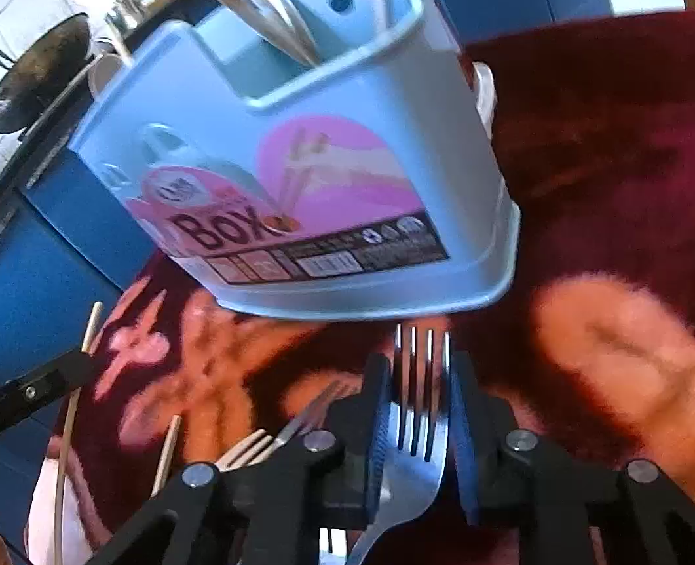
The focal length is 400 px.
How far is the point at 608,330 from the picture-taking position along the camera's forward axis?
11.3 centimetres

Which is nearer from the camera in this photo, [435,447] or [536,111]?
[435,447]

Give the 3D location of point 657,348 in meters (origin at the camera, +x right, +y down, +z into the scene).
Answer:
(0.097, 0.023, 0.099)

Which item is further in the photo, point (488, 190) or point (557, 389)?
point (488, 190)

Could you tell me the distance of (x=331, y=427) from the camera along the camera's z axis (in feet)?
0.298

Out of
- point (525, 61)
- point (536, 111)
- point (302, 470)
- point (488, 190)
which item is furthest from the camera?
point (525, 61)

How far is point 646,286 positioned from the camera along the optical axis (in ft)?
0.371

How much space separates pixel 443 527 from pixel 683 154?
0.188 meters

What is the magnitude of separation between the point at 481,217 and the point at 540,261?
0.036 metres

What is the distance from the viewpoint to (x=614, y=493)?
0.194 feet

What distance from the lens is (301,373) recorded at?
0.577 ft

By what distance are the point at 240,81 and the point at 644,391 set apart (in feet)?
0.501

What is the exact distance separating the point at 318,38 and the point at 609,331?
0.154 metres

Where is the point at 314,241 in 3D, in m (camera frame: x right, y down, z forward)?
(-0.012, -0.015, 0.150)

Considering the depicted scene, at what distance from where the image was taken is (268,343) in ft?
0.659

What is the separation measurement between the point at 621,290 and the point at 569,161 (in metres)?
0.083

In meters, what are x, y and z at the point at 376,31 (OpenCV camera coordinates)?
(0.007, -0.091, 0.126)

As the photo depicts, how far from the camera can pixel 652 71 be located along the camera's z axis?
17.4 centimetres

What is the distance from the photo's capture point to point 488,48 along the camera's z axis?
0.972ft

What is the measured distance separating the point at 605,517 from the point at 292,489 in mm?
62

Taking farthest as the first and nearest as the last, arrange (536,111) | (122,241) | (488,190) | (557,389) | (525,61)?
1. (122,241)
2. (525,61)
3. (536,111)
4. (488,190)
5. (557,389)

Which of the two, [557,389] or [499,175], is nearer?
[557,389]

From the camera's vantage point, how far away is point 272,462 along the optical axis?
0.076 m
